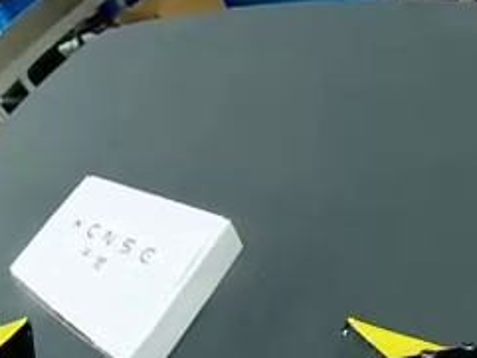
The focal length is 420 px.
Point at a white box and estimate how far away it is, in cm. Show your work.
Location: (127, 264)
Edge pixels: (75, 330), (170, 200)
Size in pixels = √((170 - 75)² + (330 - 200)²) = 161 px
Physical size ≈ 13.6 cm
Depth = focal length · physical size / size in pixels = 420 · 13.6 / 161 = 35.5 cm
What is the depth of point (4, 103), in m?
2.304
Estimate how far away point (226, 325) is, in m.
0.307
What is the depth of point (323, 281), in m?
0.298
